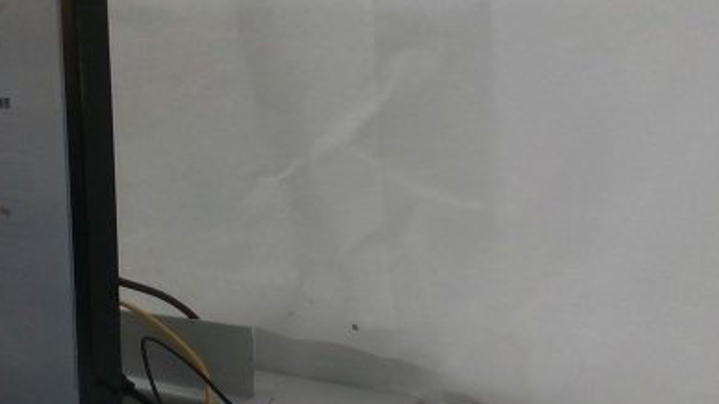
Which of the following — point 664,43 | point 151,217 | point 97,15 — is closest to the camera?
point 97,15

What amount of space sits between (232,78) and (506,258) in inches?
10.03

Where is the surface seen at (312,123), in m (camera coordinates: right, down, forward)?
(-0.035, -0.059, 0.630)

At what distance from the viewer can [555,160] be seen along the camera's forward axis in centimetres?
54.5

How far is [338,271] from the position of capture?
0.65 m

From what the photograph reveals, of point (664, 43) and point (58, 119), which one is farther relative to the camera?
point (664, 43)

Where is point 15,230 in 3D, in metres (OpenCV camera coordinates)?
(-0.148, 0.012, 0.361)

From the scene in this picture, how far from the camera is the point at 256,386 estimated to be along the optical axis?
0.66m

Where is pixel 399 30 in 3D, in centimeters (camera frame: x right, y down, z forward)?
(2.7, -11.7, 57.7)

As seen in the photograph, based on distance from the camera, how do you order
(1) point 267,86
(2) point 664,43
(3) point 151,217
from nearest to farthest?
(2) point 664,43 → (1) point 267,86 → (3) point 151,217

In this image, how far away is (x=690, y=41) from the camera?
0.49 m

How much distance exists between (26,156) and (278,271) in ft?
1.15

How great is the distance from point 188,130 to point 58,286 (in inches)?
14.29

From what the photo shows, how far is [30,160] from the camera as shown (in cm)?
34.6

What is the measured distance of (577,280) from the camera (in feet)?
1.83

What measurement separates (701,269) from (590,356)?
9.7cm

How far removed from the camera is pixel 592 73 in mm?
521

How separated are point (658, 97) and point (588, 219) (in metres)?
0.09

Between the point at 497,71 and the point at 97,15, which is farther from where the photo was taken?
the point at 497,71

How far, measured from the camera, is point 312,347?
684 mm

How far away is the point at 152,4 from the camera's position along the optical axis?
682 mm

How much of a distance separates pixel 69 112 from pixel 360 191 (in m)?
0.32

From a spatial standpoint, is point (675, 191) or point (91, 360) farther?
point (675, 191)
